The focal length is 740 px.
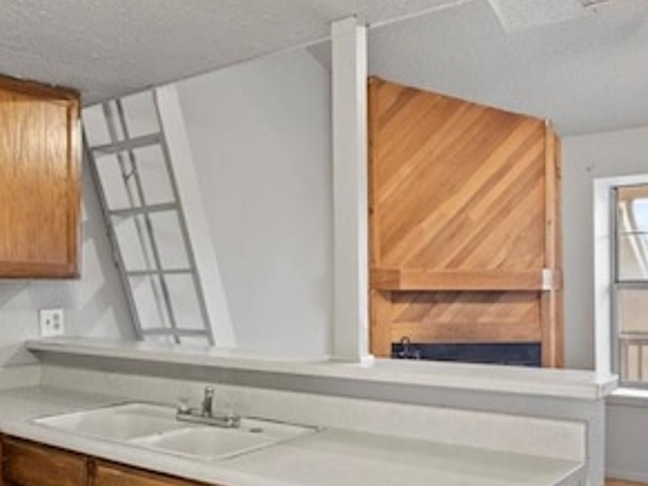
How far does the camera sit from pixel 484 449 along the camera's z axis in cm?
203

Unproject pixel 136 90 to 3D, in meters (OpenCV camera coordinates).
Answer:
(-0.81, -0.65, 3.17)

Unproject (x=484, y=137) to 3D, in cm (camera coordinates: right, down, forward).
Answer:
(118, -79, 620)

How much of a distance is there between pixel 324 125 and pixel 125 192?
8.74 feet

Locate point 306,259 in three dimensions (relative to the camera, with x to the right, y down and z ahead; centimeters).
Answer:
(-15, 13, 567)

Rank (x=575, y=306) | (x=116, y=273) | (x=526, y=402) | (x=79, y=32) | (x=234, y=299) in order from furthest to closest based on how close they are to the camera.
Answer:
(x=575, y=306) → (x=234, y=299) → (x=116, y=273) → (x=79, y=32) → (x=526, y=402)

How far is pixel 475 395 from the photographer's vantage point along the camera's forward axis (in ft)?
6.85

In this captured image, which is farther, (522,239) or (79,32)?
(522,239)

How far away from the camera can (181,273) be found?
3.71 meters

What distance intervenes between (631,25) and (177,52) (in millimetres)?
2488

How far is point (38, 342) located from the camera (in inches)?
121

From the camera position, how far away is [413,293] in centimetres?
601

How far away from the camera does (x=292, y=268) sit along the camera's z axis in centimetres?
550

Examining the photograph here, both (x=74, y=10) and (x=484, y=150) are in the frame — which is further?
(x=484, y=150)

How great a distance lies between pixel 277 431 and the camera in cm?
226

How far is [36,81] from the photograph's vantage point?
9.54ft

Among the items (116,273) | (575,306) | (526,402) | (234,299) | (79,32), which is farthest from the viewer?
(575,306)

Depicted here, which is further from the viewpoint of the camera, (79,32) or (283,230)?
(283,230)

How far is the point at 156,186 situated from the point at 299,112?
2.23 metres

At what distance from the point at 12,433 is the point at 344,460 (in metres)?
1.09

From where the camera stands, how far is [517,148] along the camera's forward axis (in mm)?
6154

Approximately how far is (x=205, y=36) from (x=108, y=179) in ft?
4.29

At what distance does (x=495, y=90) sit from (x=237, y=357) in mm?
3337
